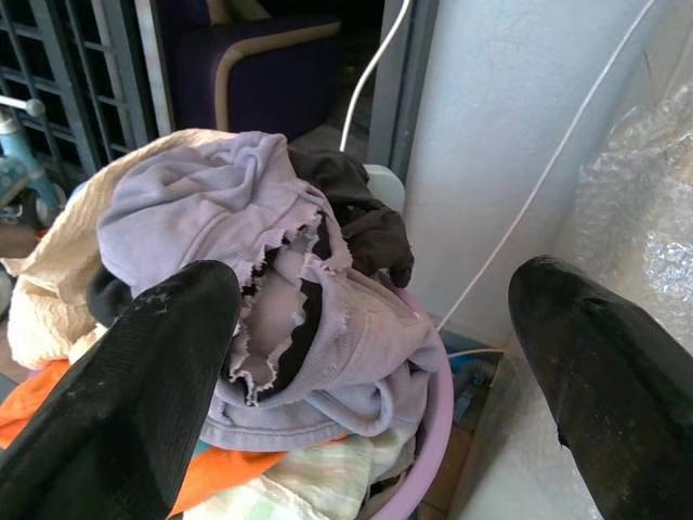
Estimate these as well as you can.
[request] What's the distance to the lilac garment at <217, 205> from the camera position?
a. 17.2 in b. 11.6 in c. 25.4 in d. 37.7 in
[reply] b
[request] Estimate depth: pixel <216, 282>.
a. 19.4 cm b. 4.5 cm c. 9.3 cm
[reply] c
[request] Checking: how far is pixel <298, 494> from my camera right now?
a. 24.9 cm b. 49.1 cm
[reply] a
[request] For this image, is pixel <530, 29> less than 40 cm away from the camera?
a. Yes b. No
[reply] b
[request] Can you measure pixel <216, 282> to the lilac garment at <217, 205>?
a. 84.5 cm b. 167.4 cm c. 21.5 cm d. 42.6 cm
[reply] c
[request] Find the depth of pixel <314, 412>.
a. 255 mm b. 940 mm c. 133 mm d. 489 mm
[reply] a
